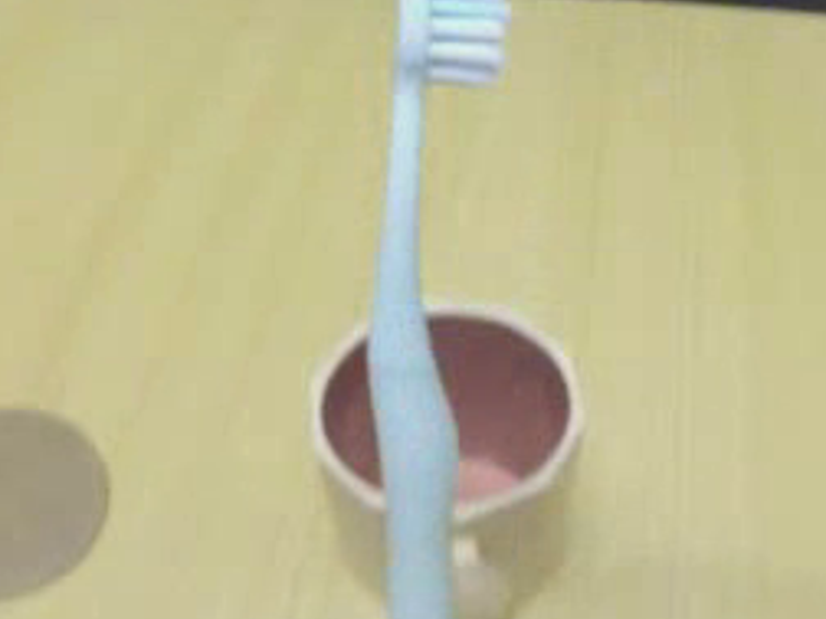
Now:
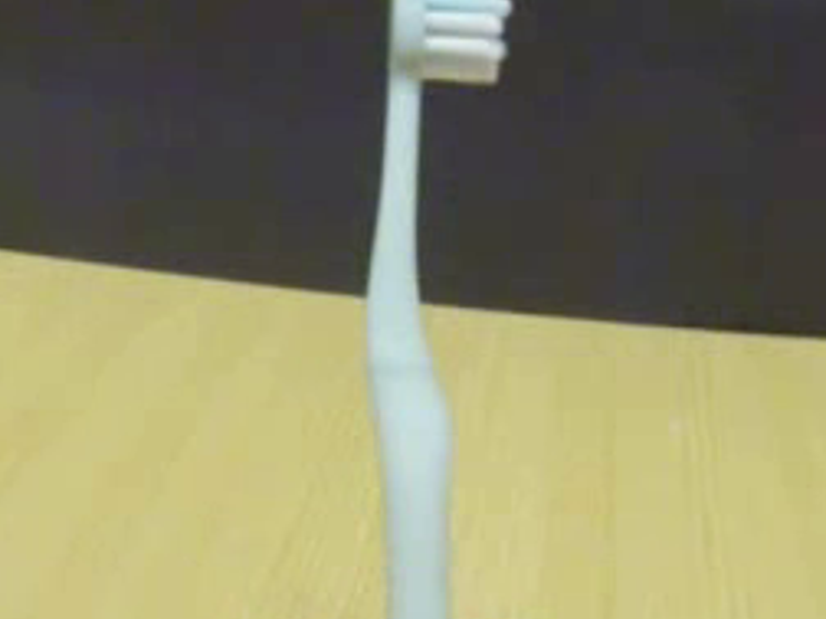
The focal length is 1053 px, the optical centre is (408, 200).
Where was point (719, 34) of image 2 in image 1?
out of view
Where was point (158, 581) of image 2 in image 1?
[287, 226]
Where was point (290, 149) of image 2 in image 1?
out of view
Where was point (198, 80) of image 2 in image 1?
out of view
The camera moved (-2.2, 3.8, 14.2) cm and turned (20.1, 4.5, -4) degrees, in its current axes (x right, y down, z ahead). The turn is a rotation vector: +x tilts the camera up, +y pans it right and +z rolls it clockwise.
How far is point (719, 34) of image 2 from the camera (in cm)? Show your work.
Match in image 1: out of view, so can't triangulate
Depth: about 42.8 cm
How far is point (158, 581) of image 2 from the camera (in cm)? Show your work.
Match in image 1: (287, 226)
Lens distortion: too large to triangulate
Depth: about 31.1 cm
